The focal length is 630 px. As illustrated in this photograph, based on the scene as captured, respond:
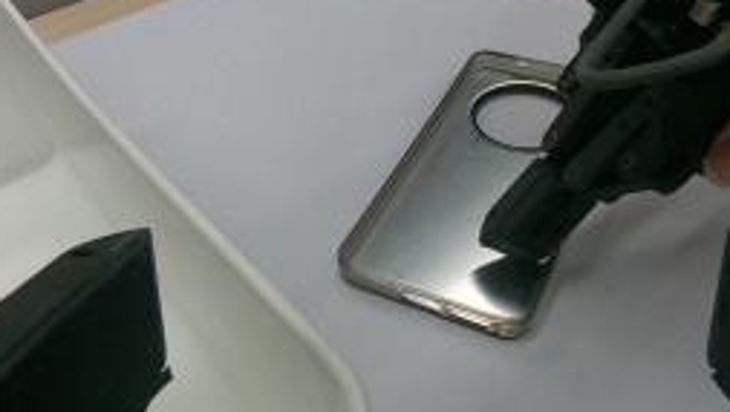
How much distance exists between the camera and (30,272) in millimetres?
252

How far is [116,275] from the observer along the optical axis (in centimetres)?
8.1

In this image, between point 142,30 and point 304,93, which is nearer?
point 304,93

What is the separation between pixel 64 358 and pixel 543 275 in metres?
0.194

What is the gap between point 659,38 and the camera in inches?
6.94

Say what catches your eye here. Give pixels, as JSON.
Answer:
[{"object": "white bin", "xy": [252, 309]}]

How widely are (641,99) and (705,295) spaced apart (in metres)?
0.087

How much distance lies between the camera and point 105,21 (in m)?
0.459

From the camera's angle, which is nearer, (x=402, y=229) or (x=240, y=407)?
(x=240, y=407)

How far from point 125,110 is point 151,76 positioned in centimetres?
3.5

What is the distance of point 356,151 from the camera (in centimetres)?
29.8

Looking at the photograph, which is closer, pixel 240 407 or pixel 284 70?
pixel 240 407

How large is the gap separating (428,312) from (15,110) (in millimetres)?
206

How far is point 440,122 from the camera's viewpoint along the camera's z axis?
311 millimetres

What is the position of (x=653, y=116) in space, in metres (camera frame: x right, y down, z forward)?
(0.083, -0.026, 0.178)

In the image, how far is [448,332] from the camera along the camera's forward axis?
8.64 inches

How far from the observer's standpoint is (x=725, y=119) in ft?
0.549

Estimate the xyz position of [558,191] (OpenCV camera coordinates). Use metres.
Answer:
(0.067, -0.005, 0.214)
